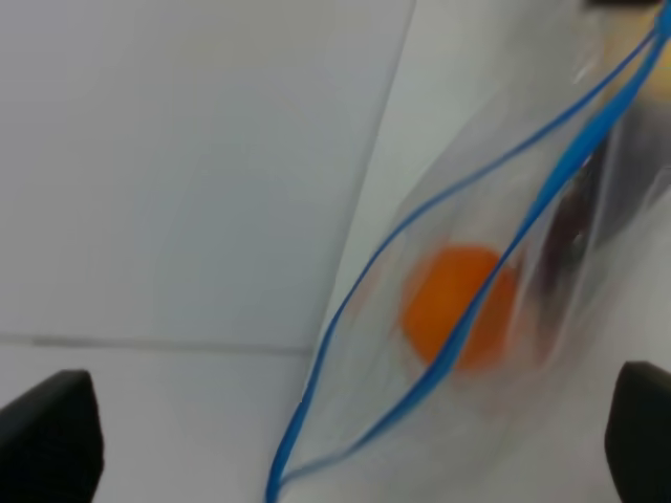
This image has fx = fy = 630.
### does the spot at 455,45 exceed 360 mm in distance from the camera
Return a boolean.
true

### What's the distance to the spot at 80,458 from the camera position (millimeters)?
113 mm

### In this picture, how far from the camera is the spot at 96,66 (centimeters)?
44.7 cm

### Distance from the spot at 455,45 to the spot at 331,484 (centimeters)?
33.3 cm

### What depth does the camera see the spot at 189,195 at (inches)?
18.3 in

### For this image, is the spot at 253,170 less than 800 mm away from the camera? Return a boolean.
true

